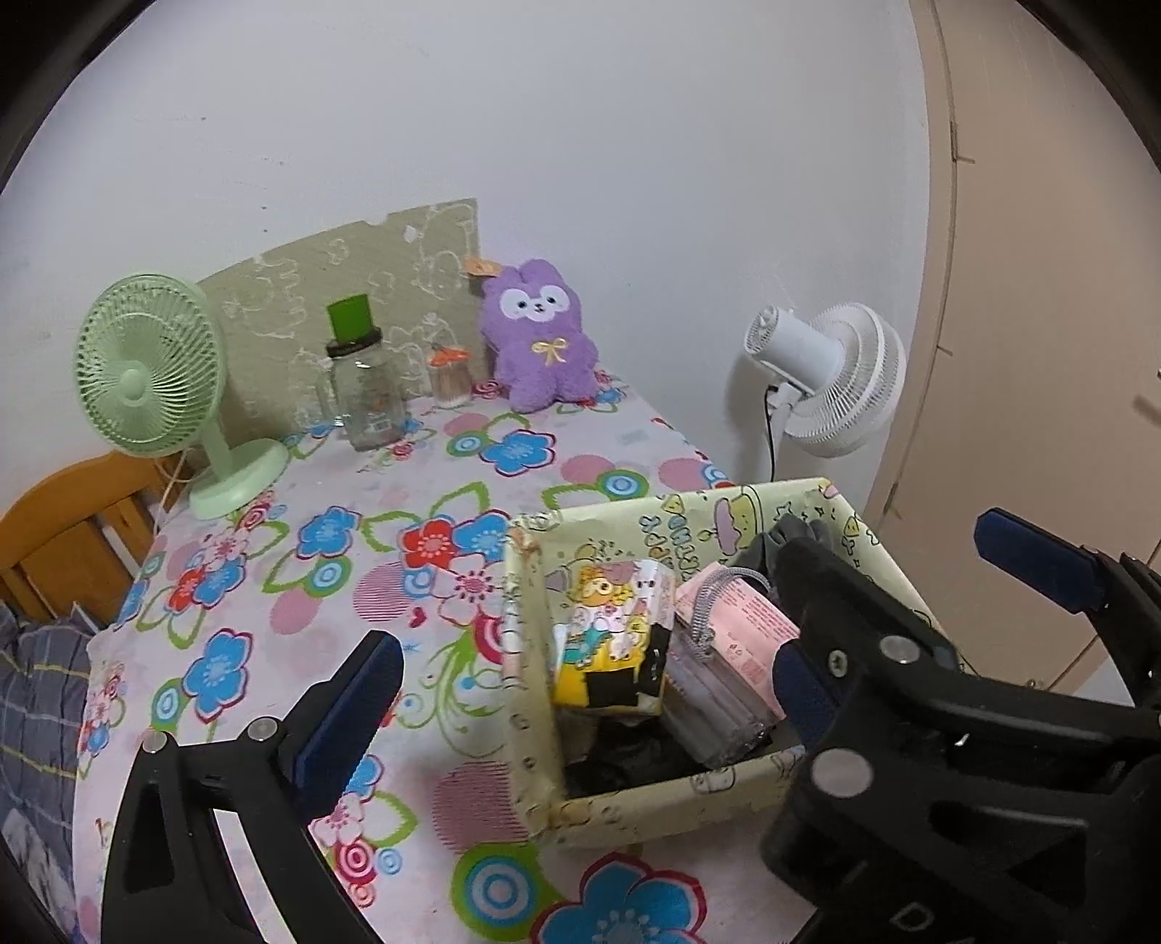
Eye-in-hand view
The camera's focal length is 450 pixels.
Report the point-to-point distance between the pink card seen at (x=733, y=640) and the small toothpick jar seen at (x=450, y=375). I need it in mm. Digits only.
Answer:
491
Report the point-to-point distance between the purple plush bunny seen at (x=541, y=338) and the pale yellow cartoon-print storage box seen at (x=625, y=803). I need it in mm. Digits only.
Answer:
511
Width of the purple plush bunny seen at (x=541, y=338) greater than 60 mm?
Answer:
yep
